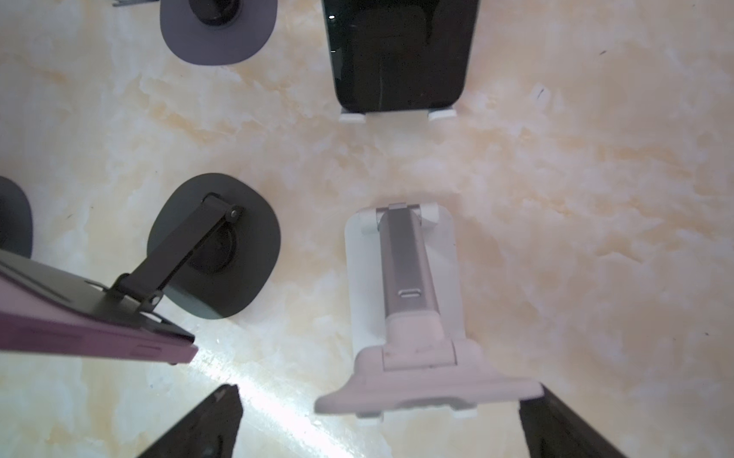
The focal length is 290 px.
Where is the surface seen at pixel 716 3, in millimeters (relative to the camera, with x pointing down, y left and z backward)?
(-136, -226, -182)

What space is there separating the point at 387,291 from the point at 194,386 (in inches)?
5.72

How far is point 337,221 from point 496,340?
119mm

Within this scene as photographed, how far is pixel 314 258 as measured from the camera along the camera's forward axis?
0.184m

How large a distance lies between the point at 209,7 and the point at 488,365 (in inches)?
10.11

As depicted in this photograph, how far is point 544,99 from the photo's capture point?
0.184m

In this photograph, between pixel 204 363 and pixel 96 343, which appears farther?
pixel 204 363

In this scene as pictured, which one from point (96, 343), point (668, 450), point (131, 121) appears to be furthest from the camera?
point (131, 121)

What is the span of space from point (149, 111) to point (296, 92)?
101mm

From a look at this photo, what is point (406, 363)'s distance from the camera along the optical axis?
0.317ft

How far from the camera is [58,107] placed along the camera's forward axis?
208mm

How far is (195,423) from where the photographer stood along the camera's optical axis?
0.076 meters

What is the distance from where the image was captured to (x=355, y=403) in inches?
3.23

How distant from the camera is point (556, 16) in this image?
18.9cm

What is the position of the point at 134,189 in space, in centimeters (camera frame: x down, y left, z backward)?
(-2.4, 15.4, -19.8)

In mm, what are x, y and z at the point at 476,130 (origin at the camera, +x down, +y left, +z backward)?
(-59, -71, -185)

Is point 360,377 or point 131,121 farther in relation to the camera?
point 131,121

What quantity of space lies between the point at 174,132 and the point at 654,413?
339 millimetres

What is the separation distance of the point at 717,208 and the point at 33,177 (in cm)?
44.0

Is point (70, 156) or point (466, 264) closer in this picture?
point (466, 264)

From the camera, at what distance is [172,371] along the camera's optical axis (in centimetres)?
18.2

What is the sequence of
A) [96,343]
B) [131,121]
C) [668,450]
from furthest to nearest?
[131,121] → [668,450] → [96,343]

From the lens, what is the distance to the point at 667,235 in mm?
169
